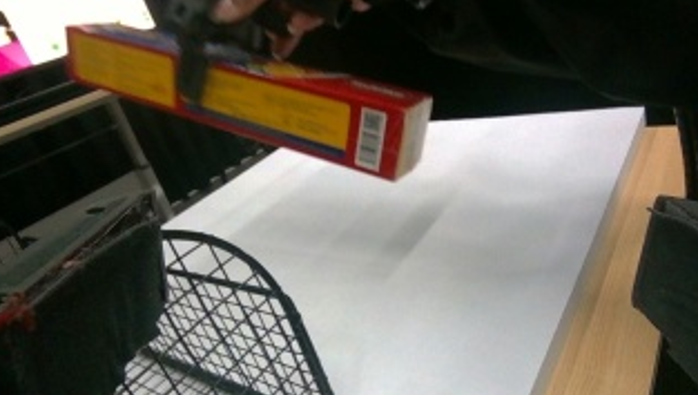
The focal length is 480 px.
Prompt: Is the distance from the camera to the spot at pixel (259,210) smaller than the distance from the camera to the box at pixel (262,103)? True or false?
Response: false

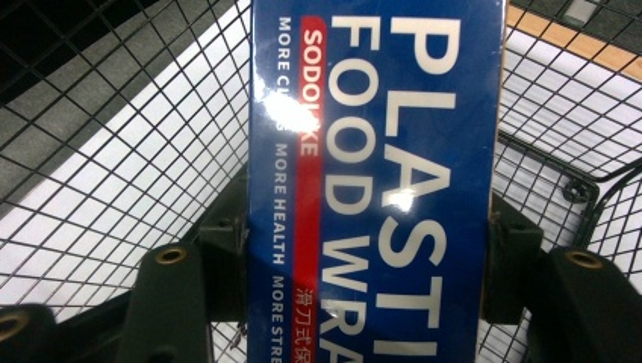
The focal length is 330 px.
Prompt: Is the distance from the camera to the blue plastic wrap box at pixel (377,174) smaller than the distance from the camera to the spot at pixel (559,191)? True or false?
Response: true

